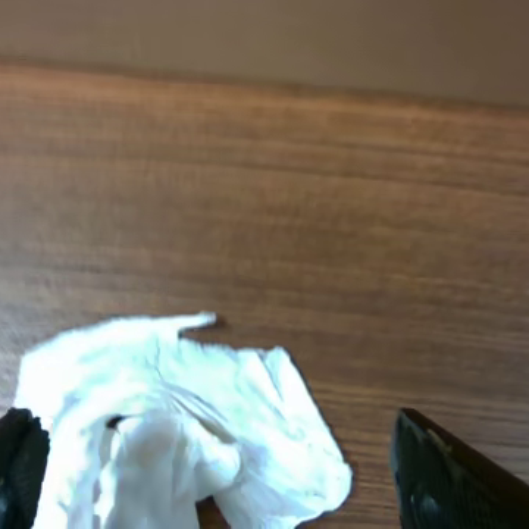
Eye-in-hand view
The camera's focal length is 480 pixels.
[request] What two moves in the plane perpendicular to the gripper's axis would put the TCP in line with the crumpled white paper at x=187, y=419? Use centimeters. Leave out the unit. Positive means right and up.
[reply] [-0.8, -2.8]
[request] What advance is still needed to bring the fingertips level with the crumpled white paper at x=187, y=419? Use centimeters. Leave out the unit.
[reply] 3.3
